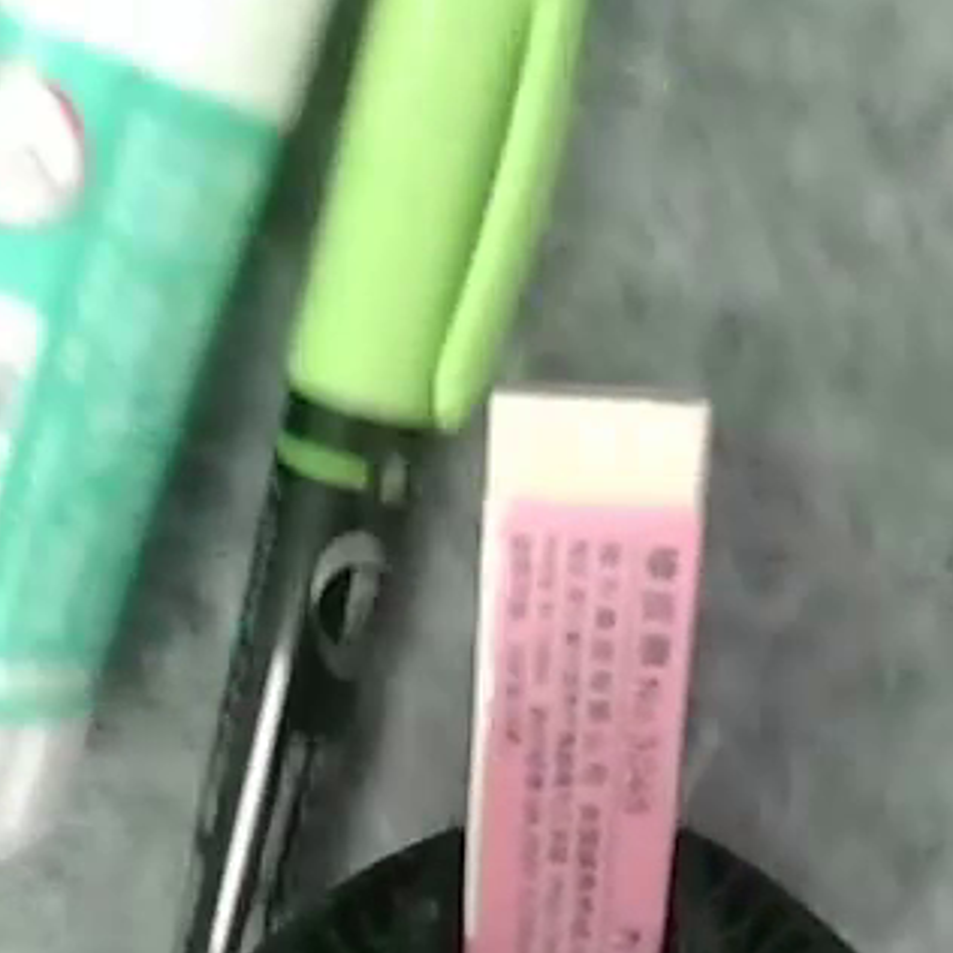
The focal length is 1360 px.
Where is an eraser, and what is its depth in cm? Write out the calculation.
Position in the image: (586, 671)
Opposite edges: (470, 755), (681, 769)
Apparent span = sqrt((681 - 470)^2 + (769 - 755)^2) = 211 px
Real span: about 1.7 cm
Depth = focal length * real span / apparent span = 1360 * 1.7 / 211 = 11.0 cm
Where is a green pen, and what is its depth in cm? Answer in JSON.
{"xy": [441, 188], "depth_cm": 9.6}
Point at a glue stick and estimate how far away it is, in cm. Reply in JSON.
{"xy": [28, 462], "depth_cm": 9.5}
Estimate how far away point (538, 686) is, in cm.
10.4
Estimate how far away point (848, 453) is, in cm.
11.3
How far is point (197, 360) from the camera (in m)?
0.100
